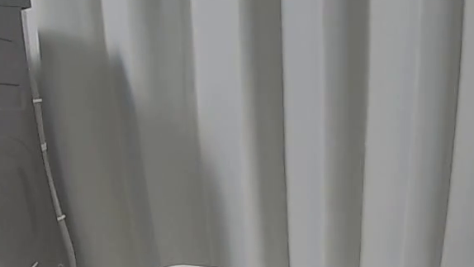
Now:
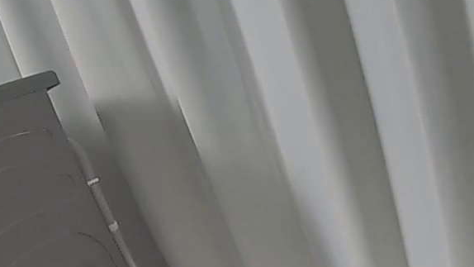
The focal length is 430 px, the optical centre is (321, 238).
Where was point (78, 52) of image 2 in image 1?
out of view
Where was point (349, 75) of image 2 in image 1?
[272, 62]
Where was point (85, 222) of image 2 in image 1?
[23, 134]
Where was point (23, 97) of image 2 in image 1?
[1, 7]
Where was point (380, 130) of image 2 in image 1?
[285, 110]
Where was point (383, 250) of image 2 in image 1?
[270, 209]
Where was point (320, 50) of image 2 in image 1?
[256, 36]
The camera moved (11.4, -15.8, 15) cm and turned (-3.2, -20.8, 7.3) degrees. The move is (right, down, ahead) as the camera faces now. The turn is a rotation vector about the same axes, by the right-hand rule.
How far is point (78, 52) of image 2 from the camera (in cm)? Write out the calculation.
In image 1: out of view, so can't triangulate
Depth by eye: about 76.0 cm
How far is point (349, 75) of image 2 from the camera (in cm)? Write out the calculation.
In image 1: (272, 62)
Lens distortion: too large to triangulate
Depth by eye: about 70.8 cm
